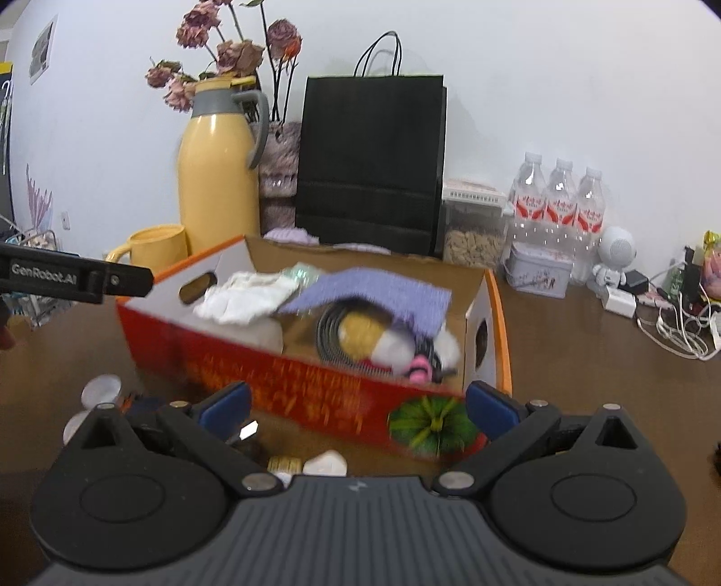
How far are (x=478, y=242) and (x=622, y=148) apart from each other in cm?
38.4

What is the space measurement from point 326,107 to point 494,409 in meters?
0.57

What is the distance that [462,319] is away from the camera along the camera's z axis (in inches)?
15.74

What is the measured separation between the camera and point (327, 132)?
53.5cm

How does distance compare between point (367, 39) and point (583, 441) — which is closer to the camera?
point (583, 441)

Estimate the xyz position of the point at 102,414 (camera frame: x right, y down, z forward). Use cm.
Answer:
(-7.1, 3.1, 6.9)

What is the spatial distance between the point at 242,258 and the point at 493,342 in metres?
0.34

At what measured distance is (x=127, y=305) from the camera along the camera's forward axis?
26.0 cm

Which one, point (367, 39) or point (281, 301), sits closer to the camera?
point (281, 301)

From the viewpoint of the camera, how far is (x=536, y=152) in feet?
1.73

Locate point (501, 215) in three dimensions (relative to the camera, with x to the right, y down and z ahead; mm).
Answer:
(220, -133, 477)

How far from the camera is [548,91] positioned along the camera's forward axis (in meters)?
0.47

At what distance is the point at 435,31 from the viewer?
1.578 feet

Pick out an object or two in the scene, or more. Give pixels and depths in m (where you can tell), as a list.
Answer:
- coiled black cable [327, 333]
- yellow-and-white plush [361, 331]: 0.276 m
- open red-and-orange cardboard box [316, 383]: 0.207 m
- purple knitted cloth [369, 288]: 0.273 m
- white cloth [245, 295]: 0.311 m

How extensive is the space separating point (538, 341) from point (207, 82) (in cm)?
60.1

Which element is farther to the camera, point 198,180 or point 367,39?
point 367,39

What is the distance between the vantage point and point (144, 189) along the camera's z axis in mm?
857

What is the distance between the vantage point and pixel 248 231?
523 mm
